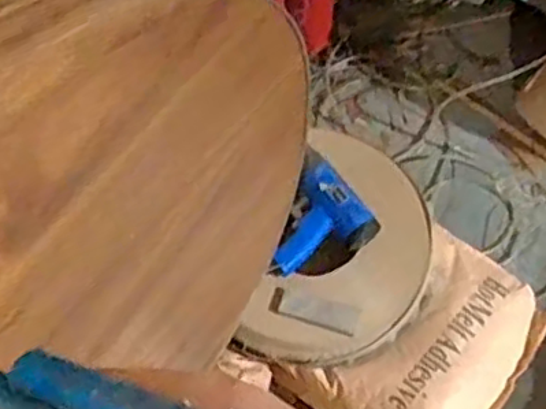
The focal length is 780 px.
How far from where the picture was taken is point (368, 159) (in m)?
1.43

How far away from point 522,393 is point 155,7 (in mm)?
1454

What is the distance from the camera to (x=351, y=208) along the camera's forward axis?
1302 millimetres

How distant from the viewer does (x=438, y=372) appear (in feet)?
4.44

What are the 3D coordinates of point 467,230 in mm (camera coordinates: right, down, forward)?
(445, 60, 1764)

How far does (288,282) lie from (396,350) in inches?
9.69

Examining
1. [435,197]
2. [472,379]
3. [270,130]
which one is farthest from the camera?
[435,197]

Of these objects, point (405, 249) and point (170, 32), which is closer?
point (170, 32)

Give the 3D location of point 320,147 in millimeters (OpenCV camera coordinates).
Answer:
(90, -106, 1468)

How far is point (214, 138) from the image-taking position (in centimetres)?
40.4

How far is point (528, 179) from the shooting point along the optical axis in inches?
72.51

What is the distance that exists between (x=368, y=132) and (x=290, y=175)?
4.492 feet

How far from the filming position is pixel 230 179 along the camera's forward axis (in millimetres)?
458

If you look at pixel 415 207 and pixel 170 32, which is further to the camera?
pixel 415 207

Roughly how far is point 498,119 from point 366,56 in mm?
363

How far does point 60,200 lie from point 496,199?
1.62m

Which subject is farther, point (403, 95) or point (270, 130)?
point (403, 95)

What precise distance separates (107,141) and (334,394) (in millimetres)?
1159

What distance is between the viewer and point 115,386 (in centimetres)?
16.2

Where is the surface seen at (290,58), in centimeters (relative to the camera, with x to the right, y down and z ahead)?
(1.0, -7.8, 42.6)

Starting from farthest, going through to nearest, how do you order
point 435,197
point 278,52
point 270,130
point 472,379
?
point 435,197 > point 472,379 > point 270,130 > point 278,52

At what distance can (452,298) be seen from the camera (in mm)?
1412

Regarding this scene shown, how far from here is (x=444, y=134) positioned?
6.232 feet
